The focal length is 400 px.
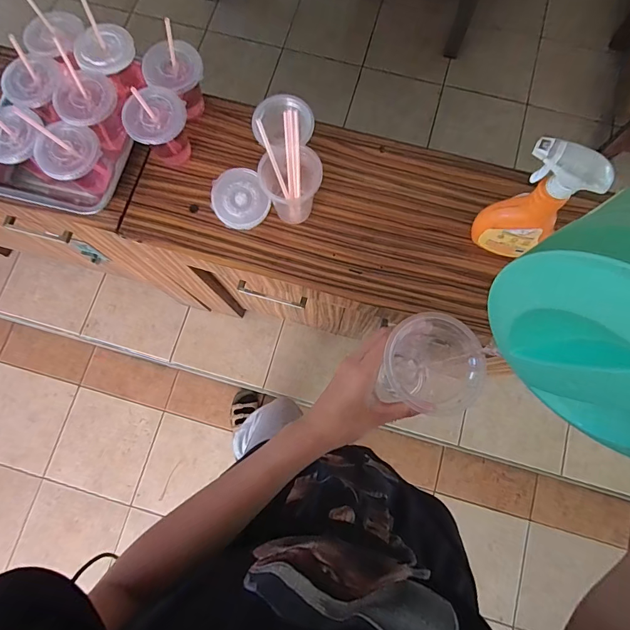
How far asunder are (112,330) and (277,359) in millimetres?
513

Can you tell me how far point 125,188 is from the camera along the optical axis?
2.219 feet

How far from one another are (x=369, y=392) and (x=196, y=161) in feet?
1.75

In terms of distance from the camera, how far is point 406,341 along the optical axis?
42.8 centimetres

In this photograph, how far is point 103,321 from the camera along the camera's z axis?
1.21 meters

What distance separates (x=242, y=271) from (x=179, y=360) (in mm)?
630

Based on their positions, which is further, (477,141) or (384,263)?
(477,141)

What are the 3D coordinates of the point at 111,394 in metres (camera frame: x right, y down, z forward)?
(-0.649, 0.254, 1.259)

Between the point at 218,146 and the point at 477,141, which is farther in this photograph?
the point at 477,141

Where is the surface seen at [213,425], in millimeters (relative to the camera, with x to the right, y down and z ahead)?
(-318, 346, 1237)

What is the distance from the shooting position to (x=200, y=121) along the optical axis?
69.0cm

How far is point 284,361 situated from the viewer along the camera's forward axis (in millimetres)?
1208

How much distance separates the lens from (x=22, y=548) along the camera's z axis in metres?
1.14

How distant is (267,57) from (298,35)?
0.901 ft

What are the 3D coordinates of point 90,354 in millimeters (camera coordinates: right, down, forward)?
(-722, 128, 1272)

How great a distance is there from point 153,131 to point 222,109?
0.580ft

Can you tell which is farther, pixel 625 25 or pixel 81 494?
pixel 625 25

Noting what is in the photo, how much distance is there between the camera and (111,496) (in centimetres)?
119.4

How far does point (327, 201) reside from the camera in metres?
0.66

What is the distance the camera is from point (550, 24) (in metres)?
1.39

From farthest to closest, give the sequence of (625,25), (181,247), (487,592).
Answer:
(625,25), (487,592), (181,247)

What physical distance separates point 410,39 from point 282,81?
1.481 ft

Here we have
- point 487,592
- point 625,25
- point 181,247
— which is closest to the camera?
point 181,247
